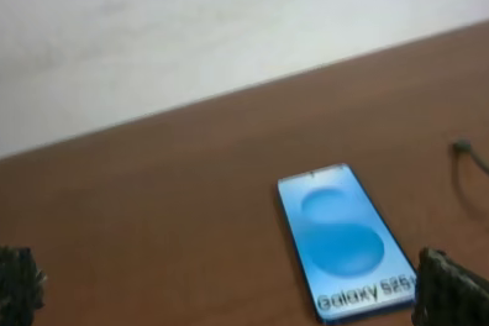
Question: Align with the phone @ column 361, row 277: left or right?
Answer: Right

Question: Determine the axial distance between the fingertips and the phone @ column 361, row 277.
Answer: 5.5in

